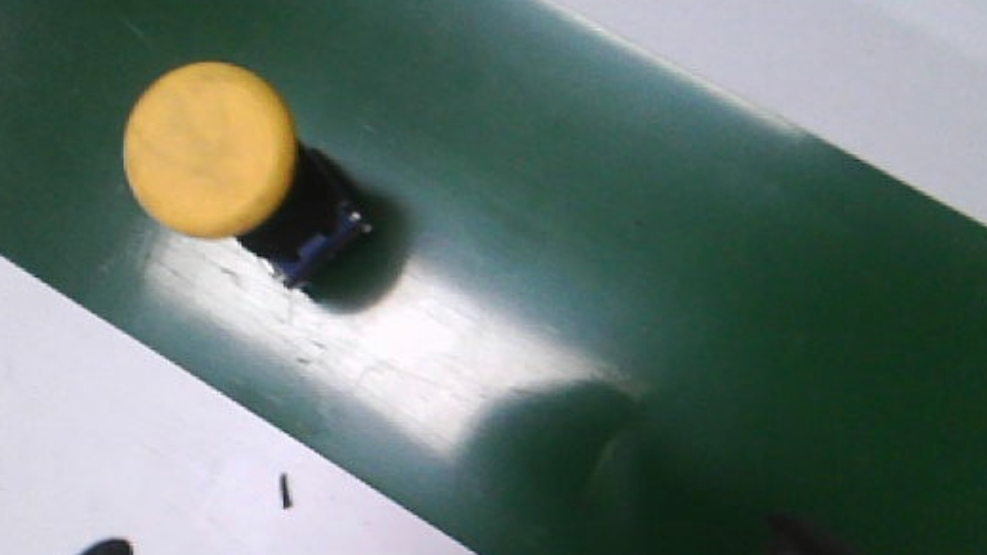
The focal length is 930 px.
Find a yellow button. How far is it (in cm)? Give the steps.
Pixel: (210, 139)
Edges: (124, 150), (297, 150)
Size in the image = 297 - 124 = 173 px
Actual size ≈ 3.4 cm
Depth = focal length × actual size / size in the image = 930 × 3.4 / 173 = 18.3 cm
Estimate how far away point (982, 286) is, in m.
0.249
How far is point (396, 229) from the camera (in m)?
0.271
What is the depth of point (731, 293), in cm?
25.8
